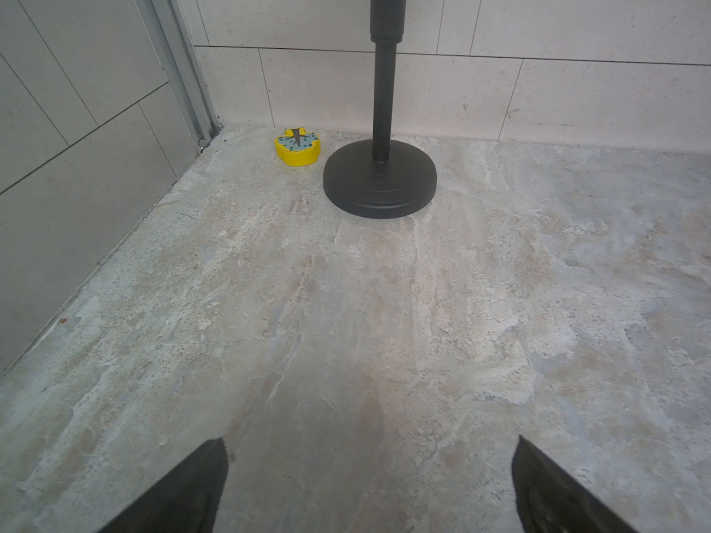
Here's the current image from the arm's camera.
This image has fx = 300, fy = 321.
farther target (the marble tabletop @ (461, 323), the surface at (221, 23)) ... surface at (221, 23)
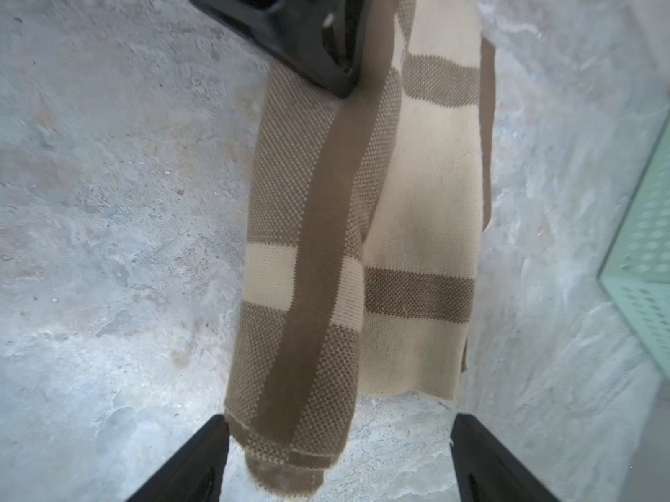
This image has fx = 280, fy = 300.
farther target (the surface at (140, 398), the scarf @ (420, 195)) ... scarf @ (420, 195)
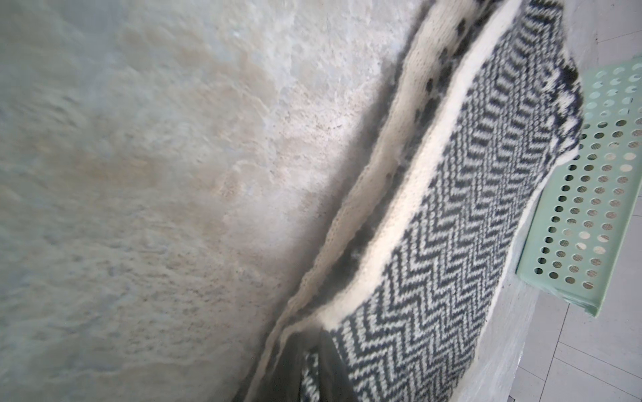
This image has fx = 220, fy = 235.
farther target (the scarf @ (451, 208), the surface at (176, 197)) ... scarf @ (451, 208)
